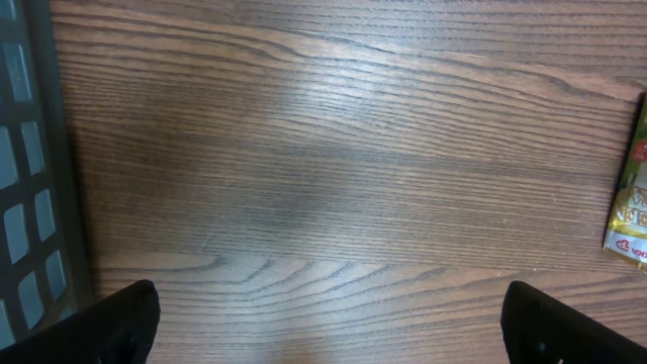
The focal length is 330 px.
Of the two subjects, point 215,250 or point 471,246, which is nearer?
point 215,250

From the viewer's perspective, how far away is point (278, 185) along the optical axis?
241mm

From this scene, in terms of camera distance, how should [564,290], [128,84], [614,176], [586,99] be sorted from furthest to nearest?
[564,290], [614,176], [586,99], [128,84]

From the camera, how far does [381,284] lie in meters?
0.274

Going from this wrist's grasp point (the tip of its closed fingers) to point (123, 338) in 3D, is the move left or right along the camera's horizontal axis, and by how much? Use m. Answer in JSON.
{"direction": "left", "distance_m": 0.049}

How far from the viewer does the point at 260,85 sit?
0.718 feet

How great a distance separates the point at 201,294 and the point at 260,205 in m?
0.090

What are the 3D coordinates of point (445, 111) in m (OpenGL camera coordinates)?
(0.086, 0.051, -0.236)

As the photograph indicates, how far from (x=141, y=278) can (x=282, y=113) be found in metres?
0.168

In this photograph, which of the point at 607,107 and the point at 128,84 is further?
the point at 607,107

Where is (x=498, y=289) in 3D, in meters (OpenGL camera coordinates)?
(0.153, -0.094, -0.287)

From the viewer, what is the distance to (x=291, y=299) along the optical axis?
0.270 m

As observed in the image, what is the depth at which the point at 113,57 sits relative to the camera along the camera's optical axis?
0.205 m

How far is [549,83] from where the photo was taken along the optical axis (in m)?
0.237

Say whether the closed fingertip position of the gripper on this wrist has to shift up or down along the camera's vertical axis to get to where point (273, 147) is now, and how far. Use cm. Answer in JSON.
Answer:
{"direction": "up", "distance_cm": 5.9}

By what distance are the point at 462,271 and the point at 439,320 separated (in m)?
0.051

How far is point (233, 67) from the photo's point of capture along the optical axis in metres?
0.214

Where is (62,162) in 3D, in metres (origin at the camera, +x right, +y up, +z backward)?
(-0.171, 0.014, -0.211)

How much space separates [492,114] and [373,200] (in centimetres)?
10.8

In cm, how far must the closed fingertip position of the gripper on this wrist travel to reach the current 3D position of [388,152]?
16.3

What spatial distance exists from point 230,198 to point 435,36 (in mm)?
182

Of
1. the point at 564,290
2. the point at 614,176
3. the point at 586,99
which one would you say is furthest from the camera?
the point at 564,290

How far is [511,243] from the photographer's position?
274mm

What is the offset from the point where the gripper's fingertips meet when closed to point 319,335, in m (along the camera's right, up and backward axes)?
(-0.004, -0.098, -0.188)

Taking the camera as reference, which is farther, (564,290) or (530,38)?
(564,290)

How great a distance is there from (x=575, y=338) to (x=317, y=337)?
248 millimetres

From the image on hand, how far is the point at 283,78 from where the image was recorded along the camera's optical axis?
0.718 ft
